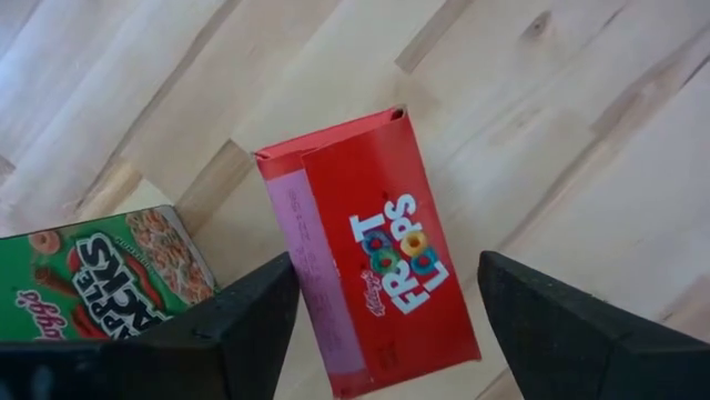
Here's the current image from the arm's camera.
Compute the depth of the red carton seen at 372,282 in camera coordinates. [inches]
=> 3.7 in
